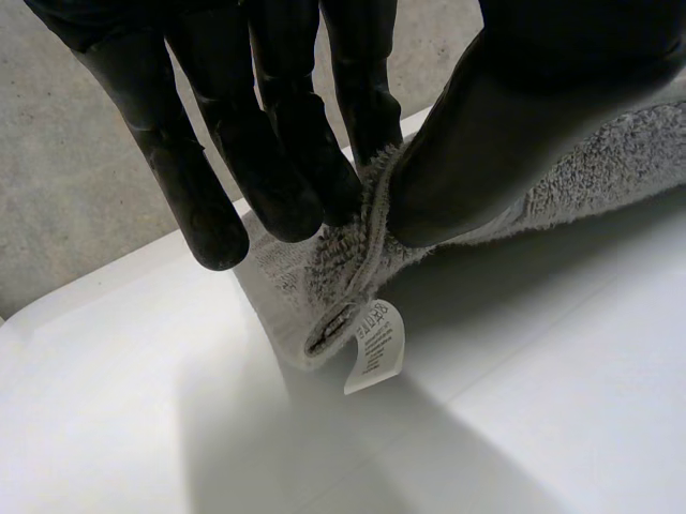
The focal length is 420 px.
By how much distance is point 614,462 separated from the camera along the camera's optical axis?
0.386ft

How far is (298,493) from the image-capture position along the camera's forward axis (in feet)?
0.484

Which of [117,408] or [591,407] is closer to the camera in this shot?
[591,407]

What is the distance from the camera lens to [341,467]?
5.93 inches

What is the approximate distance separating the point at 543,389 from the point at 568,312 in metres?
0.043

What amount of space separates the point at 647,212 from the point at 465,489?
0.178 m

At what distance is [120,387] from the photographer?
0.263 metres

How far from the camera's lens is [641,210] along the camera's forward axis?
0.720 ft

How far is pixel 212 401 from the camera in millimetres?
215

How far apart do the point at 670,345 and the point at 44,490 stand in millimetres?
277

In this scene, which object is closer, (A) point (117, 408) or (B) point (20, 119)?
(A) point (117, 408)

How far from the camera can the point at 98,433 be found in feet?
0.751

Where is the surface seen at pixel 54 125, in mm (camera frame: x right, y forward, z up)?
(-365, 525, 170)

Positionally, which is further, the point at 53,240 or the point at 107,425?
the point at 53,240

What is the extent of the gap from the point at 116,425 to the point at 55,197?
439 millimetres

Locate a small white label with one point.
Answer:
(375,347)

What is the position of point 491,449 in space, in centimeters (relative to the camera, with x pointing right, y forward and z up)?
(4.7, 13.5, -6.1)

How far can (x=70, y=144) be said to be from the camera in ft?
1.761
